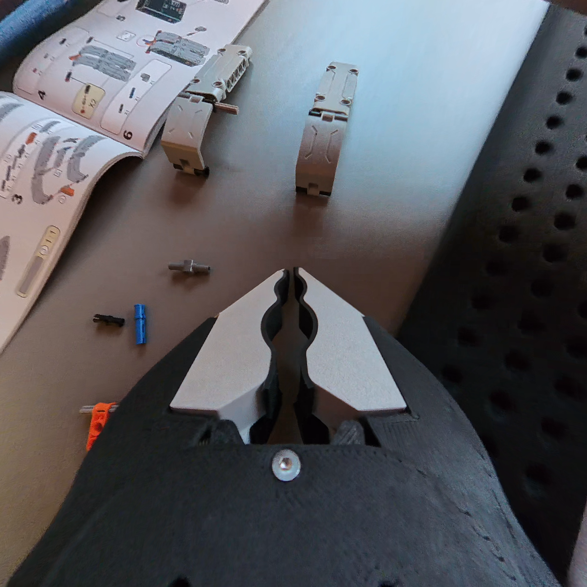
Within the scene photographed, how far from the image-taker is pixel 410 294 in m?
0.15

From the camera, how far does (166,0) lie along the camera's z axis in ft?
0.69

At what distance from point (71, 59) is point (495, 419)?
0.36m

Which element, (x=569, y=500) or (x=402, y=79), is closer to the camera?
(x=569, y=500)

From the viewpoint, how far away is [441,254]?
0.15 meters

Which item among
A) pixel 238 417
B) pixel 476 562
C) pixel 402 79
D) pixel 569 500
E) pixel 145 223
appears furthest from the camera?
pixel 402 79

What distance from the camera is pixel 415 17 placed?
203mm

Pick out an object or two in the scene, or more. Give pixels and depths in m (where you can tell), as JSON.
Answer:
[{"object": "grey pin", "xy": [189, 267], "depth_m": 0.151}, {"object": "black perforated foam block", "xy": [524, 254], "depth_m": 0.134}, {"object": "orange connector", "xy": [100, 424]}, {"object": "open instruction booklet", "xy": [73, 105], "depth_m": 0.181}, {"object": "black pin", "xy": [108, 320], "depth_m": 0.146}, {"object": "blue pin", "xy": [139, 324], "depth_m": 0.145}]

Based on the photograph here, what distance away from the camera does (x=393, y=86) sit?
18.8cm

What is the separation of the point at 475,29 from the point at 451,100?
0.08 meters

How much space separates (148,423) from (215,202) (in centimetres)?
14.4

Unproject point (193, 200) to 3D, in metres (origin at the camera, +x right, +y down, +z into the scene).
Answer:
(-0.068, -0.064, 0.169)

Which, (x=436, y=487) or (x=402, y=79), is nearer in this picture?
(x=436, y=487)

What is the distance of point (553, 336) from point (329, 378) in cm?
13.1

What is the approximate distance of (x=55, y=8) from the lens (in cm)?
18.9

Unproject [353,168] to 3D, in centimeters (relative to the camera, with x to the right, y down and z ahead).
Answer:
(4.2, -8.8, 17.2)

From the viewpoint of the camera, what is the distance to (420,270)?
6.09 inches

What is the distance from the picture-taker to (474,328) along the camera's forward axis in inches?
4.96
